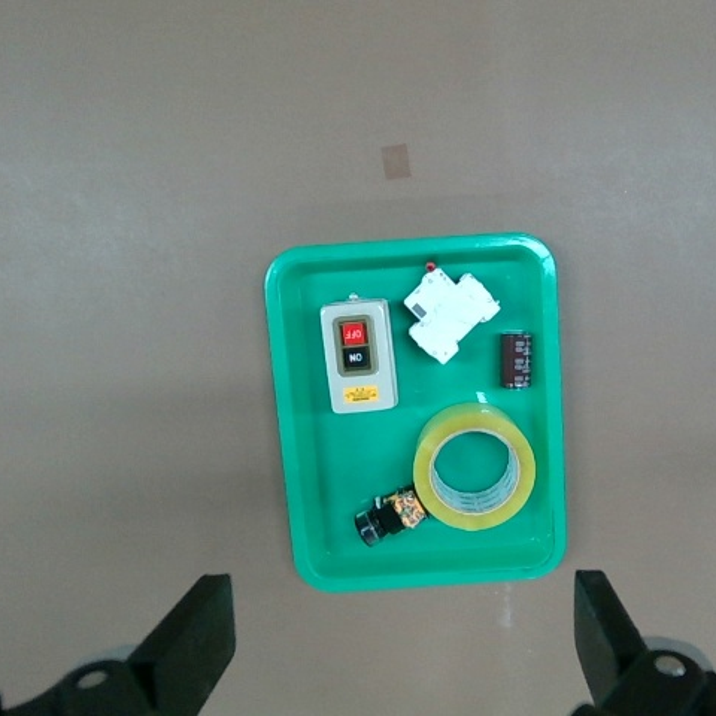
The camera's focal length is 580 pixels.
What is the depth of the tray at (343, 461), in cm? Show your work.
Real size ≈ 33.1 cm
Edges: (407, 241), (430, 583)
Size in the image = √((430 - 407)² + (583 - 241)²) = 343 px
Distance from the camera = focal length · real size / size in the image = 580 · 33.1 / 343 = 56.0 cm
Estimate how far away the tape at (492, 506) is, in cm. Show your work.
Real size ≈ 11.0 cm
Edges: (413, 466), (534, 466)
Size in the image = 534 - 413 = 121 px
Distance from the camera = focal length · real size / size in the image = 580 · 11.0 / 121 = 52.7 cm
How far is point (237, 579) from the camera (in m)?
0.590
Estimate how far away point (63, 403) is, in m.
0.560
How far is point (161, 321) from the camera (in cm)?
55.1
